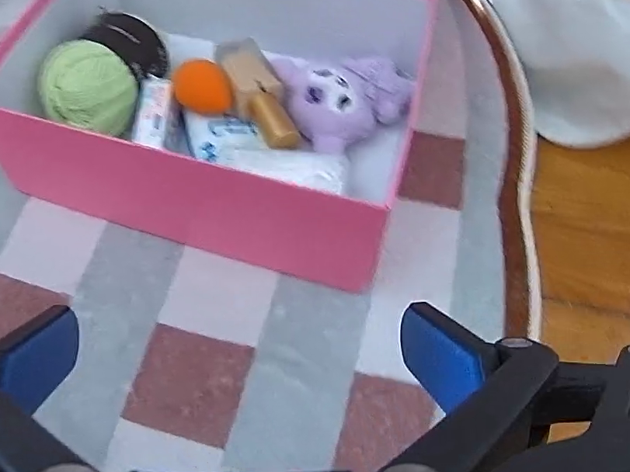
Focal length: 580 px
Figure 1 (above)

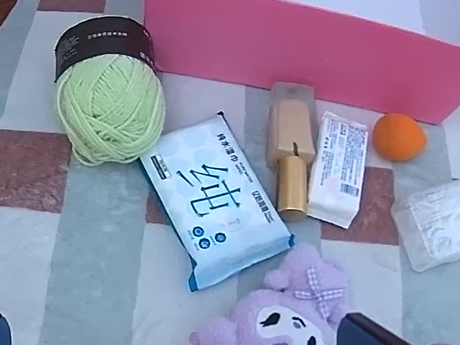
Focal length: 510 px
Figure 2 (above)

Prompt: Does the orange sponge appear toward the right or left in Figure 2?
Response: right

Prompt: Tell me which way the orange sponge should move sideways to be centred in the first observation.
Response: right

